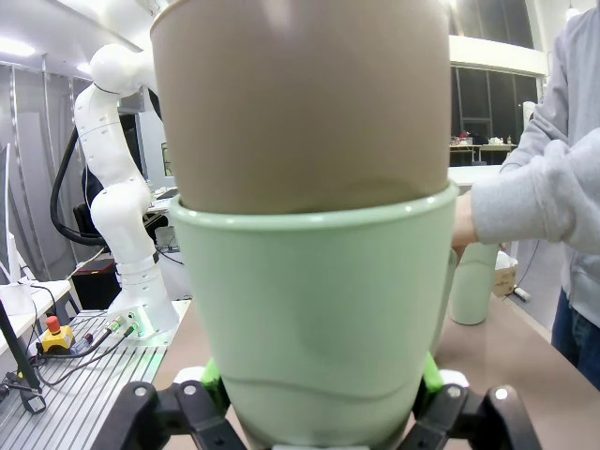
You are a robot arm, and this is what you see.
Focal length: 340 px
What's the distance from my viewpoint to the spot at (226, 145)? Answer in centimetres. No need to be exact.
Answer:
6
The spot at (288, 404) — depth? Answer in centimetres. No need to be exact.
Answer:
8
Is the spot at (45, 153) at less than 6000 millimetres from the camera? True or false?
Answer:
true
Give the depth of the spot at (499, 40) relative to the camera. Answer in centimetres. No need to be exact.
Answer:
514
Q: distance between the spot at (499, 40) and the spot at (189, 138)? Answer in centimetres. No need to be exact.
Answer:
768
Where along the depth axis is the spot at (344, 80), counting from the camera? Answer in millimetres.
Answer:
54
